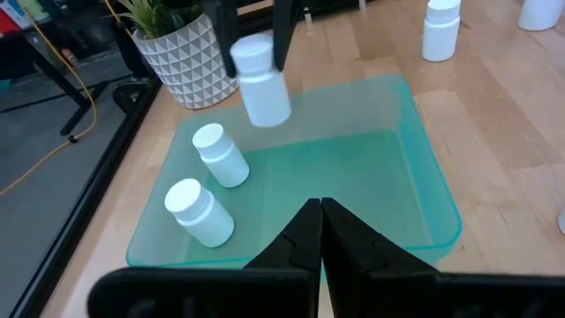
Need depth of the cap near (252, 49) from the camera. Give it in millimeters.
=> 218 millimeters.
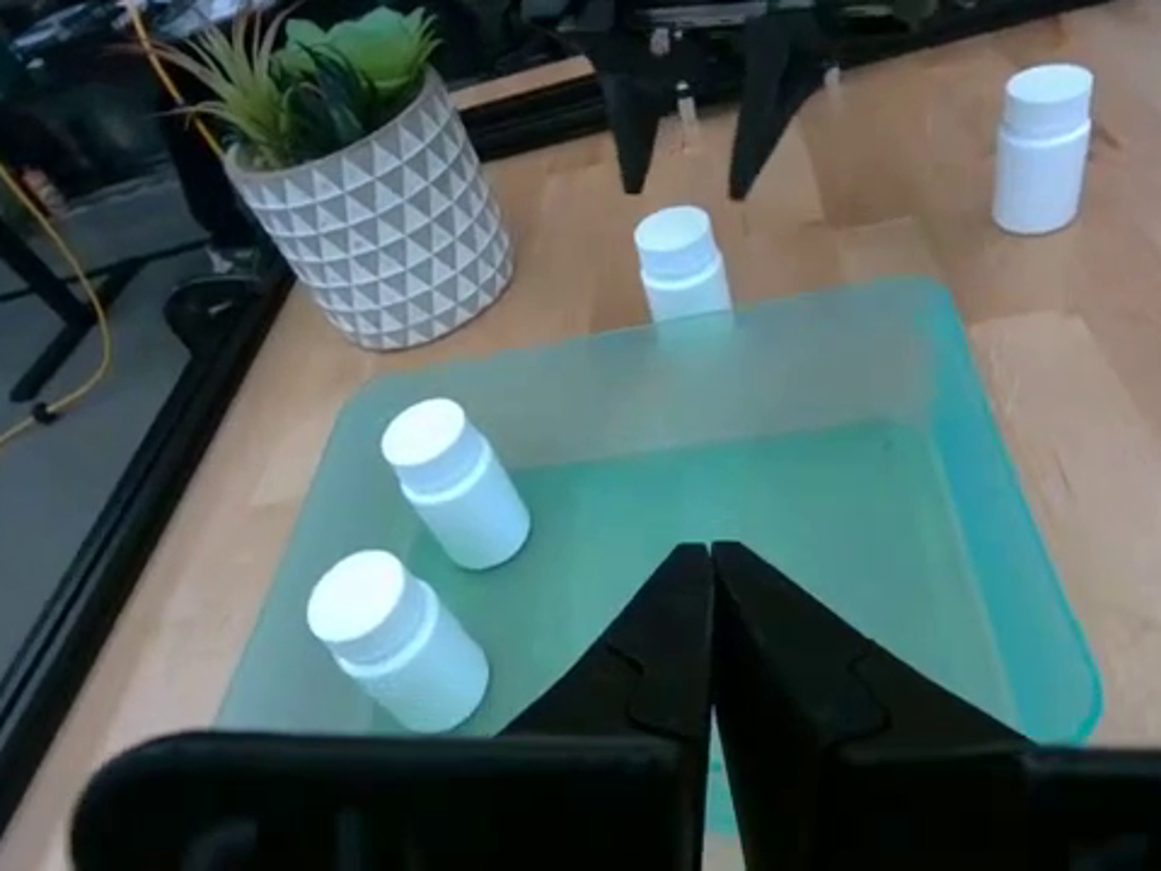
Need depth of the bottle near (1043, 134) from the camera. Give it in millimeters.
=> 358 millimeters.
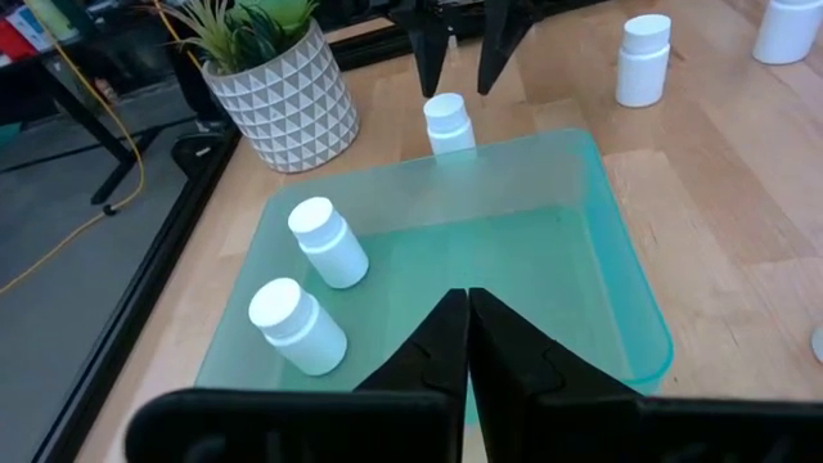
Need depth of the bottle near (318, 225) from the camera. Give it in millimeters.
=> 296 millimeters.
